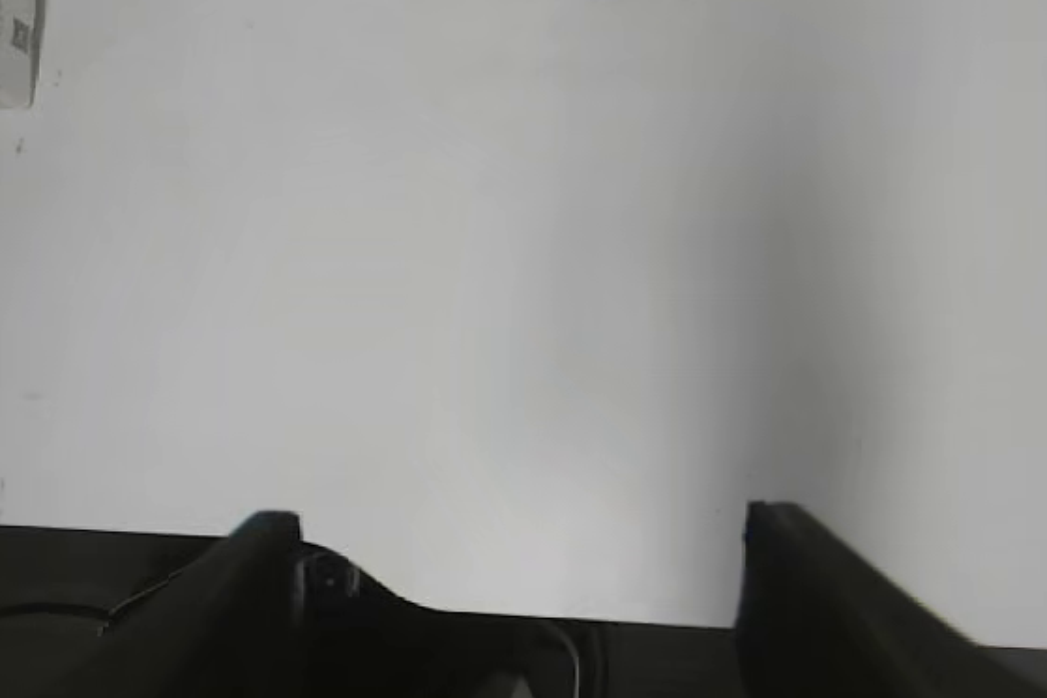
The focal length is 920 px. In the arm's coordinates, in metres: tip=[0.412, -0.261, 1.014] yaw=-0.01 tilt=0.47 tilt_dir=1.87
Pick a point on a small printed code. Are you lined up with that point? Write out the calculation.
Small printed code: at (23, 34)
Spot straight below the gripper: (606, 458)
Gap right in the picture ≈ -0.231 m
Gap up in the picture ≈ 0.171 m
Picture right, in the arm's axes = (cos(yaw), sin(yaw)) = (cos(-0.01), sin(-0.01)) = (1.000, -0.010)
Picture up, in the arm's axes = (-sin(yaw), cos(yaw)) = (0.010, 1.000)
Move = gap right * picture right + gap up * picture up = -0.231 * (1.000, -0.010) + 0.171 * (0.010, 1.000) = (-0.229, 0.173) m
Goal = tip + move = (0.412, -0.261) + (-0.229, 0.173) = (0.183, -0.088) m
Length of the move = sqrt((-0.229)^2 + 0.173^2) = 0.287 m
Lined up (within 0.02 m)? 0.287 >= 0.02, so no
